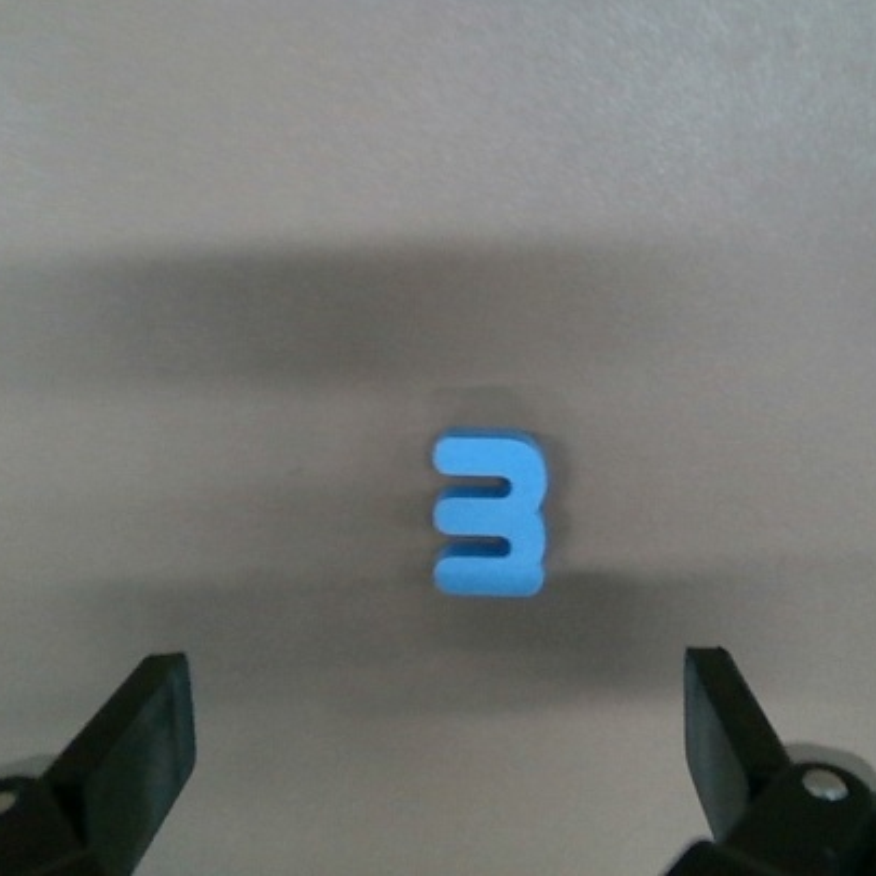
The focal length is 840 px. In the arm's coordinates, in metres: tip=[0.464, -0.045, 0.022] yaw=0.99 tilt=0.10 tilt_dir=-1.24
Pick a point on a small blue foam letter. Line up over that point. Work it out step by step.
Small blue foam letter: at (502, 563)
Going straight down, the gripper lands at: (455, 594)
Error right in the picture ≈ 0.012 m
Error up in the picture ≈ 0.011 m
Picture right, in the arm's axes = (cos(yaw), sin(yaw)) = (cos(0.99), sin(0.99)) = (0.549, 0.836)
Picture up, in the arm's axes = (-sin(yaw), cos(yaw)) = (-0.836, 0.549)
Move = error right × picture right + error up × picture up = 0.012 × (0.549, 0.836) + 0.011 × (-0.836, 0.549) = (-0.003, 0.016) m
Target = tip + move = (0.464, -0.045) + (-0.003, 0.016) = (0.461, -0.029) m
Distance to move = √((-0.003)² + 0.016²) = 0.016 m
Lined up before moving (within 0.02 m)? 0.016 < 0.02, so yes
